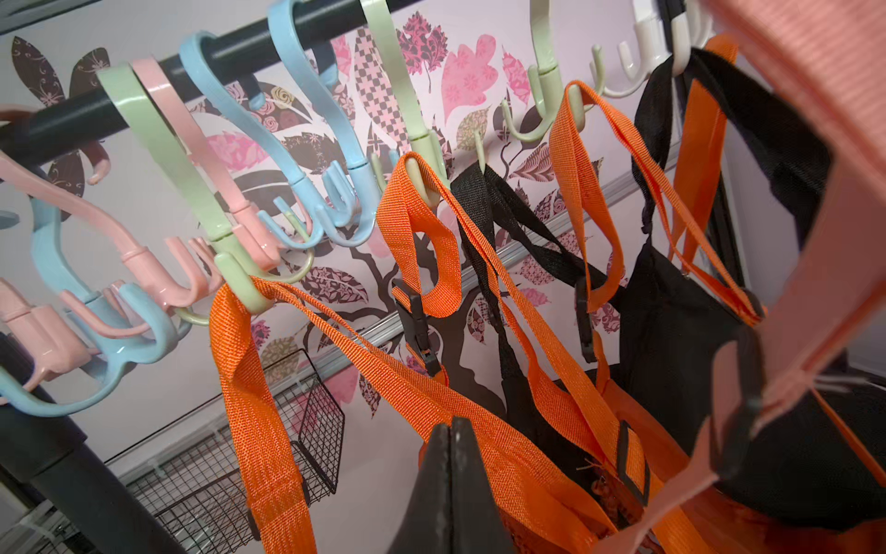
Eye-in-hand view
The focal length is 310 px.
the orange strap near <697, 177> vertical displacement from gripper boresight, wrist camera: Up: 0.03 m.
gripper lateral delta to the orange strap near <697, 177>: Right: 0.22 m.
the orange strap near <697, 177> camera range: 0.28 m.
